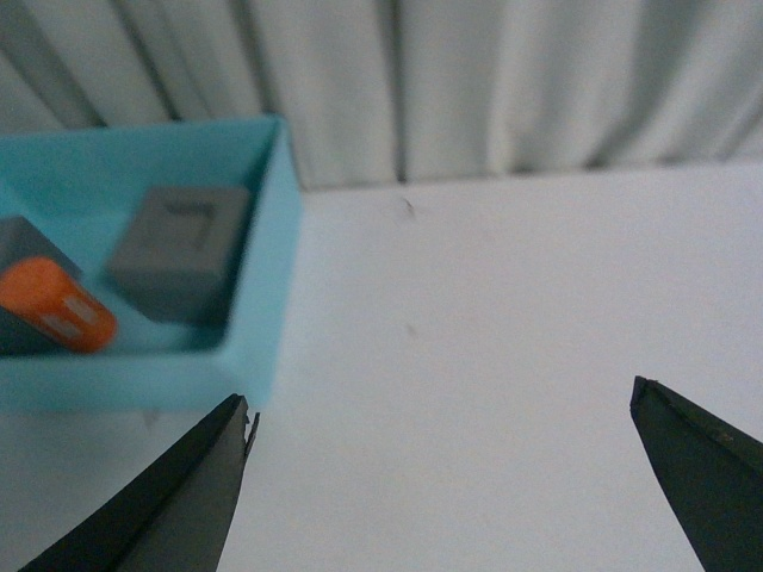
Let's figure out how wide the rectangular-recess gray cube located at (173, 265) is. Use cm.

9.3 centimetres

If I'm looking through this camera, how far away is the orange cylinder located at (38, 291)? Use cm.

35.0 centimetres

